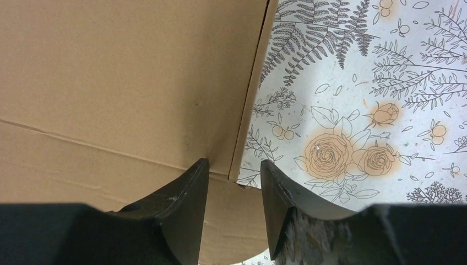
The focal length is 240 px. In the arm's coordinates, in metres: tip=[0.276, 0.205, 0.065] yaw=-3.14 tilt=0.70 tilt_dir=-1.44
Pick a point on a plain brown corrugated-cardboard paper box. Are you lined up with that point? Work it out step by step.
Plain brown corrugated-cardboard paper box: at (129, 74)
Spot straight below the gripper: (234, 163)
Offset right in the picture ~ -0.065 m
Offset up in the picture ~ 0.055 m
Picture right, in the arm's axes = (cos(yaw), sin(yaw)) = (cos(-3.14), sin(-3.14)) = (-1.000, -0.002)
Picture up, in the arm's axes = (-sin(yaw), cos(yaw)) = (0.002, -1.000)
Move = offset right * picture right + offset up * picture up = -0.065 * (-1.000, -0.002) + 0.055 * (0.002, -1.000) = (0.065, -0.055) m
New position = tip + move = (0.276, 0.205) + (0.065, -0.055) = (0.341, 0.150) m
Length of the move = sqrt(0.065**2 + (-0.055)**2) = 0.085 m
Lined up (within 0.02 m)? 0.085 >= 0.02, so no
